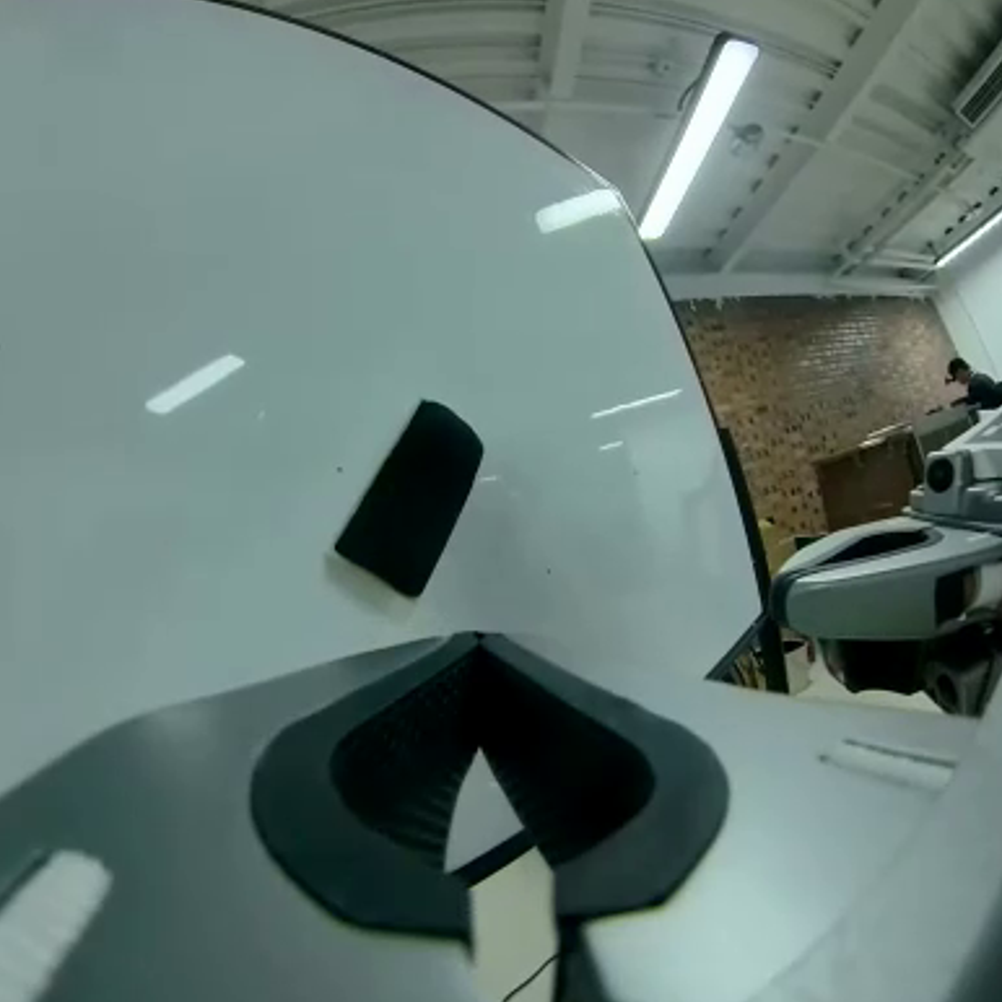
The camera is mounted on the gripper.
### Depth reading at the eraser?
~245 mm.

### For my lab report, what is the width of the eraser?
~64 mm.

